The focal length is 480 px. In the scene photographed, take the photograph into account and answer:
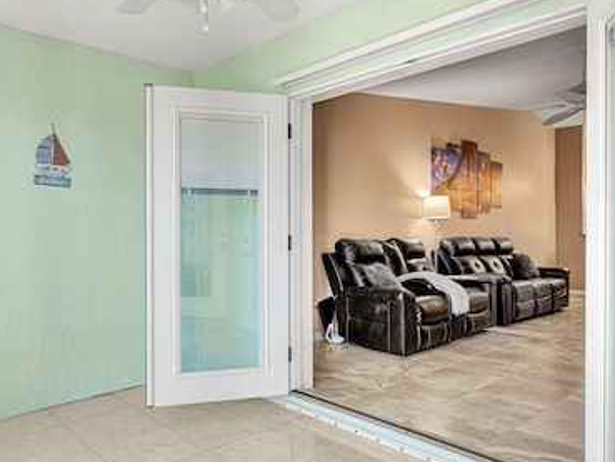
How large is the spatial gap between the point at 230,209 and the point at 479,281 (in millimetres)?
3379

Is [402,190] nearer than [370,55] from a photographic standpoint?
No

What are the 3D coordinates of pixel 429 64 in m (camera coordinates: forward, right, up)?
(2.59, 0.63, 0.88)

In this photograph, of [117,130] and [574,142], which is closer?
[117,130]

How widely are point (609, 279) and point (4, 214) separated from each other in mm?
3145

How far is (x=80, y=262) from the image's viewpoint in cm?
320

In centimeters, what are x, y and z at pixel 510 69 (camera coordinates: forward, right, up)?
(494, 198, 160)

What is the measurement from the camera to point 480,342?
16.2 ft

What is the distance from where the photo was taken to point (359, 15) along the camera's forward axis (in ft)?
9.07

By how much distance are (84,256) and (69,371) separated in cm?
79

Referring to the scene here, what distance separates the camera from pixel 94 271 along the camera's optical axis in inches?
129

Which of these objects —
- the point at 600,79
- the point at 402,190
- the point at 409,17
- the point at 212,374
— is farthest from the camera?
the point at 402,190

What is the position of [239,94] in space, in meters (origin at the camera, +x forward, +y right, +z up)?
(3.06, -0.45, 0.89)

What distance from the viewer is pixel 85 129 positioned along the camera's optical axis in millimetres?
3205

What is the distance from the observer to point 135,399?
325 cm

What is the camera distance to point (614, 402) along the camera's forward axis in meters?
1.85

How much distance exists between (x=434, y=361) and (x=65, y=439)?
9.70ft

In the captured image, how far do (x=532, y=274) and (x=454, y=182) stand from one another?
1.52m

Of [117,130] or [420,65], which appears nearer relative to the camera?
[420,65]

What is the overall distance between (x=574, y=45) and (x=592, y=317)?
3.21 m

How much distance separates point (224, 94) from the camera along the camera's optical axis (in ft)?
9.88

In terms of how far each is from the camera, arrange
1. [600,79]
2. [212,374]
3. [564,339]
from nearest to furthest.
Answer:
1. [600,79]
2. [212,374]
3. [564,339]

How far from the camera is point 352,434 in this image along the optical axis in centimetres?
277
